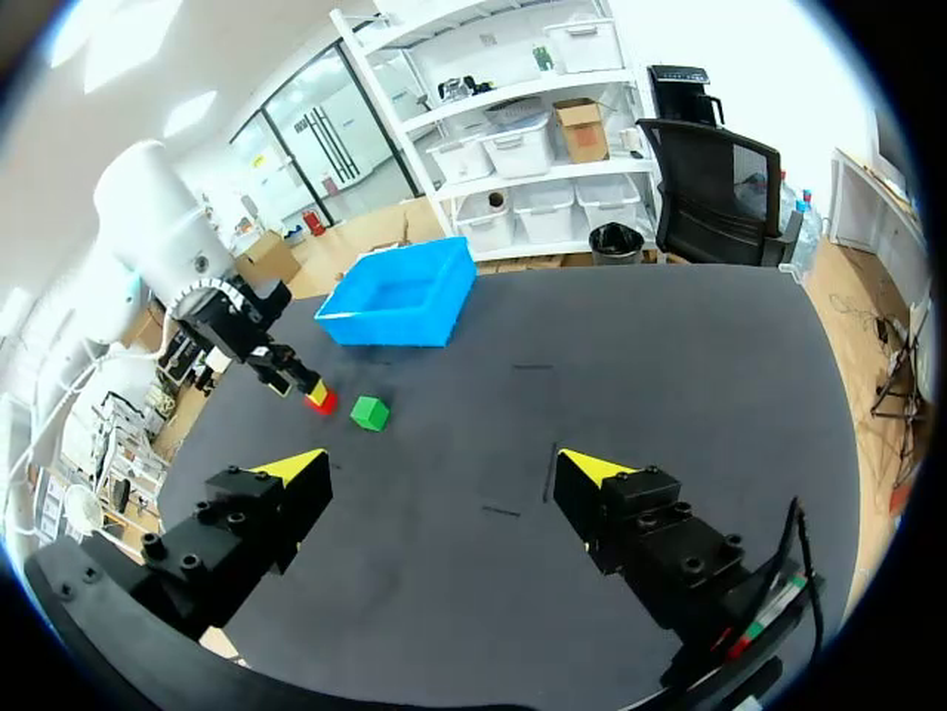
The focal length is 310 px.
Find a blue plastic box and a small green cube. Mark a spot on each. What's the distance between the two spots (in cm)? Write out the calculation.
Blue plastic box: at (403, 295), depth ≈ 54.7 cm
Small green cube: at (370, 414), depth ≈ 34.7 cm
Difference in the image plane ≈ 16.8 cm
Depth difference = 54.7 - 34.7 = 20.0 cm
Distance = √(difference in the image plane² + depth difference²) = √(16.8² + 20.0²) = 26.1 cm
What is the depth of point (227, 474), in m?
0.07
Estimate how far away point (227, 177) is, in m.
3.36
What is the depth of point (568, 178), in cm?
136.1
